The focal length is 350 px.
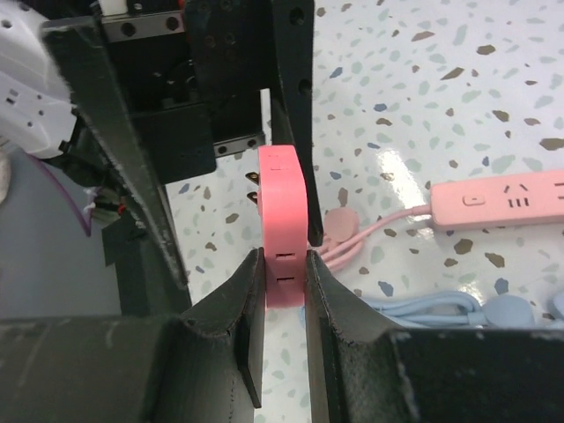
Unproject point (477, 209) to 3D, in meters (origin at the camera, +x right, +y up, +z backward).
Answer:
(0.177, 0.007, -0.323)

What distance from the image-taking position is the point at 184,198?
51.2cm

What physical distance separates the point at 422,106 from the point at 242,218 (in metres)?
0.264

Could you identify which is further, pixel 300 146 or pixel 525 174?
pixel 525 174

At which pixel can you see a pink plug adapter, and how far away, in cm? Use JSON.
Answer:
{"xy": [282, 198], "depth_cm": 12.4}

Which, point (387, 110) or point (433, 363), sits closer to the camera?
point (433, 363)

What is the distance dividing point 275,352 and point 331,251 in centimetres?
13.0

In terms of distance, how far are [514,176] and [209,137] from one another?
11.20 inches

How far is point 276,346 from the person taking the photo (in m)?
0.385

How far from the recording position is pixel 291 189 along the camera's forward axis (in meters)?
0.125

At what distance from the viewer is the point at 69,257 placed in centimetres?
55.9

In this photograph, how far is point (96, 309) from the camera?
503 mm

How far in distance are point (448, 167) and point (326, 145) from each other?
0.149 metres

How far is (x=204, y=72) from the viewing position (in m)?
0.173

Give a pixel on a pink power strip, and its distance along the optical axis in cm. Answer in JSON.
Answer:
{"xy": [502, 198], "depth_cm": 31.8}

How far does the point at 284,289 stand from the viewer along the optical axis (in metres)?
0.135

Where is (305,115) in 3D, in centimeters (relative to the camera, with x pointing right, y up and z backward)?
(0.8, 5.1, -17.5)

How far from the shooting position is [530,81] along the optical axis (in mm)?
375

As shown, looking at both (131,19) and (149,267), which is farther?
(149,267)
